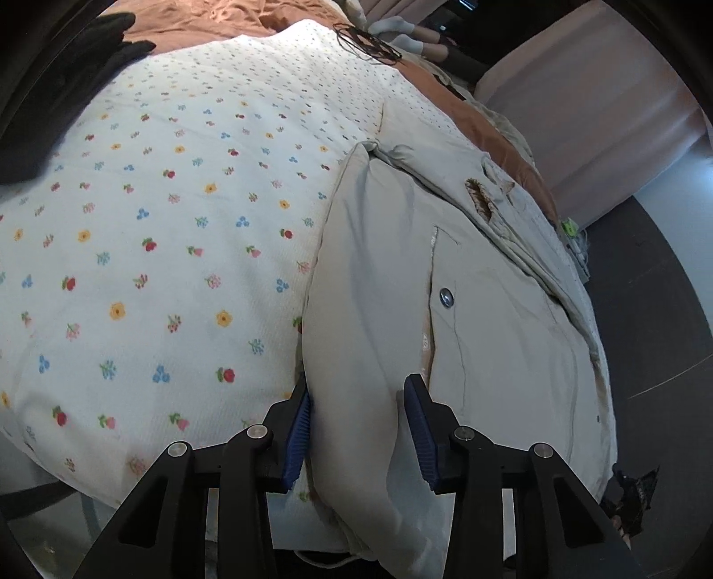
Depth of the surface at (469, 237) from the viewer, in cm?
About 26.9 centimeters.
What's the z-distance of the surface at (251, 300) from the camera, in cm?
About 11.7 centimeters.
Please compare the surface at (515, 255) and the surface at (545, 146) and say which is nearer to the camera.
The surface at (515, 255).
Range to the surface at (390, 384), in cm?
About 12.0 centimeters.
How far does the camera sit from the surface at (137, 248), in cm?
About 9.2 centimeters.
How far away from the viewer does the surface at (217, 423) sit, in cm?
About 8.7 centimeters.
